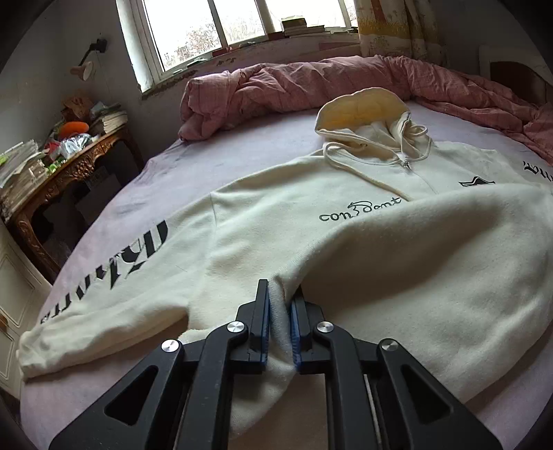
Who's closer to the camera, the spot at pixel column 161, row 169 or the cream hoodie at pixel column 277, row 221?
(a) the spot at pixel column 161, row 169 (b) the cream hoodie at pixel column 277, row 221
(b) the cream hoodie at pixel column 277, row 221
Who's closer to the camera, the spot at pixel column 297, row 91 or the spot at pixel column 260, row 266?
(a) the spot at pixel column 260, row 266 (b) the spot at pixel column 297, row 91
(a) the spot at pixel column 260, row 266
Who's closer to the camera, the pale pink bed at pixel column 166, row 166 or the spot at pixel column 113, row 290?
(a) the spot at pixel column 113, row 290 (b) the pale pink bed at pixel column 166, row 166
(a) the spot at pixel column 113, row 290
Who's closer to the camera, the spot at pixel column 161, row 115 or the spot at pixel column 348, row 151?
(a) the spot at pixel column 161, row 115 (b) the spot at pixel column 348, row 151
(b) the spot at pixel column 348, row 151
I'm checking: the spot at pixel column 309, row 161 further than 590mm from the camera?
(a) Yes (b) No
(b) No
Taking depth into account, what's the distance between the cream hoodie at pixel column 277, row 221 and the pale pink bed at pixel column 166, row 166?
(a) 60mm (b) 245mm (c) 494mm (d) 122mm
(c) 494mm
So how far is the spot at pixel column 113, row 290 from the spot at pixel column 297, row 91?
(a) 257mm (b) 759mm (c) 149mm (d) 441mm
(b) 759mm
